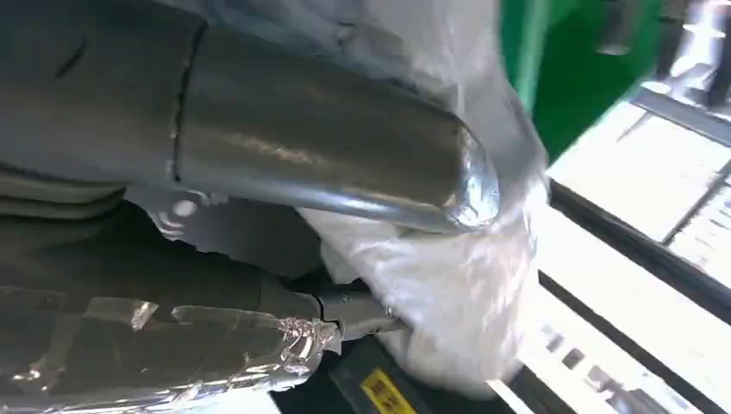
The point at column 371, row 375 is how far from the camera (mm)? Answer: Approx. 328 millimeters.
So how far away from us is the point at column 375, row 381 in this picture (mm)? Answer: Approx. 325 millimeters.
